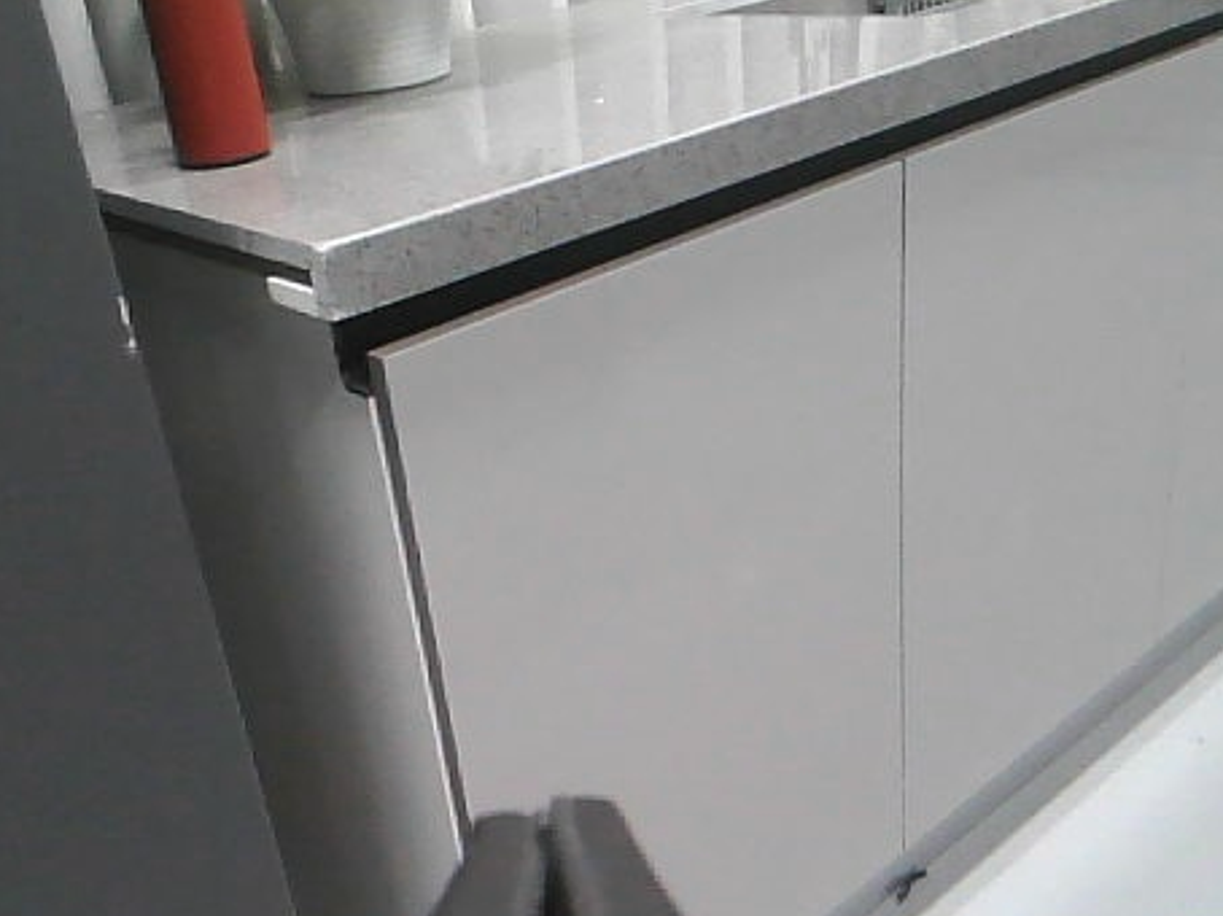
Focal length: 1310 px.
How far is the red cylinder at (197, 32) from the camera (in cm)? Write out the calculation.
Physical size ≈ 6.6 cm
Edge pixels: (151, 43), (246, 22)
Size in pixels = √((246 − 151)² + (43 − 22)²) = 97 px
Distance from the camera = focal length × physical size / size in pixels = 1310 × 6.6 / 97 = 89.1 cm
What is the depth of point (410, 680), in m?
0.864
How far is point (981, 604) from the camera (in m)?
1.277
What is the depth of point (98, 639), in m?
0.630
